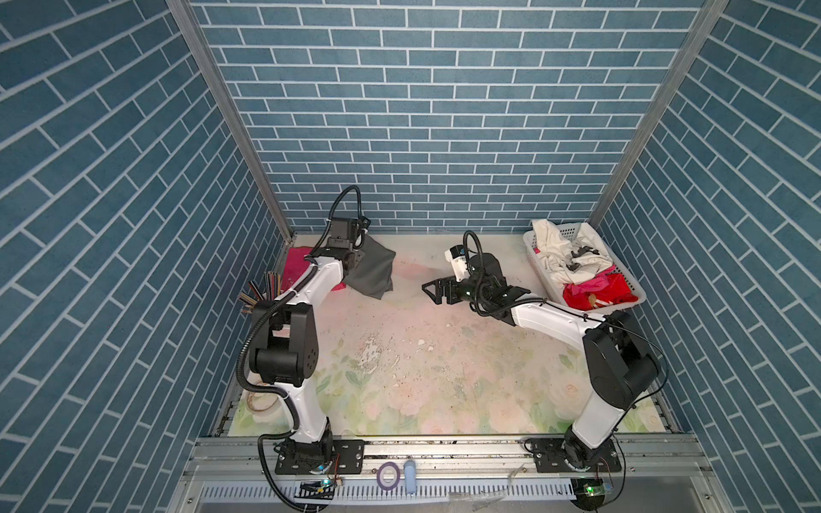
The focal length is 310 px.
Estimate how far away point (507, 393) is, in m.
0.853
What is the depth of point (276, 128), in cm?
94.3
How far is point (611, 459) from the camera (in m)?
0.749
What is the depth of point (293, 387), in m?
0.526
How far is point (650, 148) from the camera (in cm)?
94.4
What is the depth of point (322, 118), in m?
0.918
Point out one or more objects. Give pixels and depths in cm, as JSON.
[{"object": "purple tape roll", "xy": [387, 488], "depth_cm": 71.4}, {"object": "aluminium front rail", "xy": [489, 475], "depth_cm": 73.2}, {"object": "red t shirt", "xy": [618, 292], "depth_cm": 95.6}, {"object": "white t shirt", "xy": [578, 260], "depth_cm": 102.0}, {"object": "left circuit board", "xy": [325, 490], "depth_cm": 73.5}]
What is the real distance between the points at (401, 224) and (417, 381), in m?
0.611
